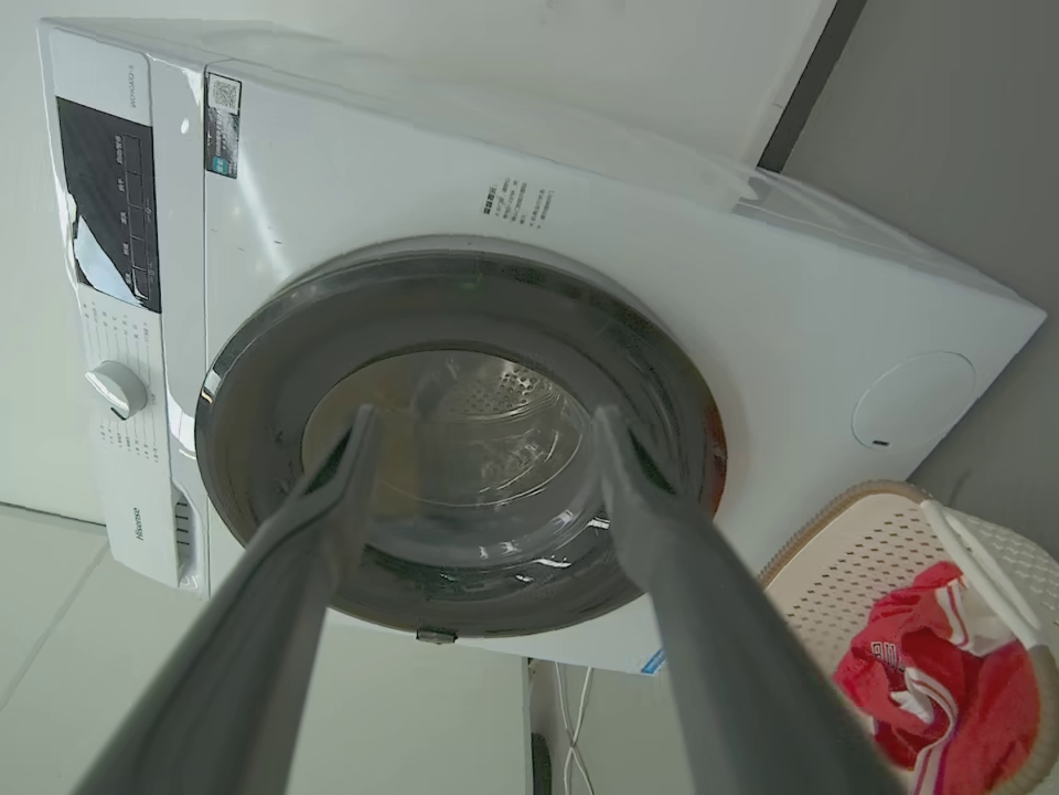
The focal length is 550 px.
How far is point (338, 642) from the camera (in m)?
1.372
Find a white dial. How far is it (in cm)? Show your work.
Position in the image: (118, 388)
Edge pixels: (100, 365), (137, 411)
Size in pixels = sqrt((137 - 100)^2 + (411 - 365)^2) = 59 px
Physical size: about 5.3 cm
Distance from the camera = focal length * physical size / size in pixels = 550 * 5.3 / 59 = 49.4 cm
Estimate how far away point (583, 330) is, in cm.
41.1
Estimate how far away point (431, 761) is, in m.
1.235
